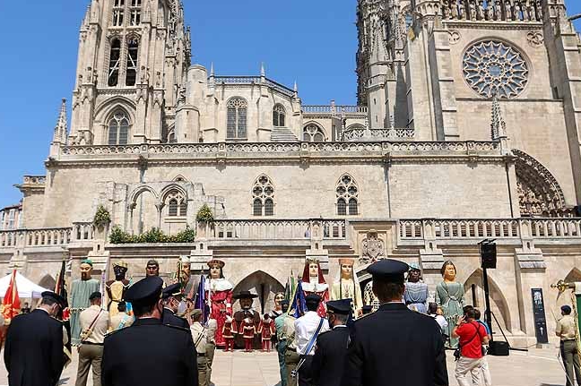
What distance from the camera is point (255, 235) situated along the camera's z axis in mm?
19616

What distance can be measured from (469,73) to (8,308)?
3733cm

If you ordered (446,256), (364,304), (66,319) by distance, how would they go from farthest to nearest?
(446,256) → (66,319) → (364,304)

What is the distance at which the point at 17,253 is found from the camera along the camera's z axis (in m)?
20.4

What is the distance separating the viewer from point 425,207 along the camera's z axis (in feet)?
85.3

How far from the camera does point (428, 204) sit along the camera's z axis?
26.1 m

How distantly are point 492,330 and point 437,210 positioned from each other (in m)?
7.97

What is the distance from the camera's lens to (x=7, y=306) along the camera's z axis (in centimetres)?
1133

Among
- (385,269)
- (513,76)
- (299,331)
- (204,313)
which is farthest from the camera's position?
(513,76)

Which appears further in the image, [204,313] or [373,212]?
[373,212]

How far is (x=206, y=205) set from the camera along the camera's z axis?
22.6 m

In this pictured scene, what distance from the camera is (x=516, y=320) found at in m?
19.0

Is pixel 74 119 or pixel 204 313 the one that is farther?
pixel 74 119

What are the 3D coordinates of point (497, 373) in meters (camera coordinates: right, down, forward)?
(5.32, 4.72, 12.74)

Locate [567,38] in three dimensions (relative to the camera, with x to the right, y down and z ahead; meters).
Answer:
(21.53, -12.17, 39.10)

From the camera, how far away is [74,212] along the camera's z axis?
25.2 meters

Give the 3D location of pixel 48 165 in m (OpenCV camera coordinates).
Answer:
(-13.55, -1.56, 25.53)

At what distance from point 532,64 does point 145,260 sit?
35392 millimetres

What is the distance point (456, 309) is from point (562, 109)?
1247 inches

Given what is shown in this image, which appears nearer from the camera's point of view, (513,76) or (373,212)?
(373,212)

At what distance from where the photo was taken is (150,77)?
4527 cm

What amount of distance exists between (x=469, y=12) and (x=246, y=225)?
32.2 meters

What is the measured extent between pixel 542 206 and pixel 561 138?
18.5 ft
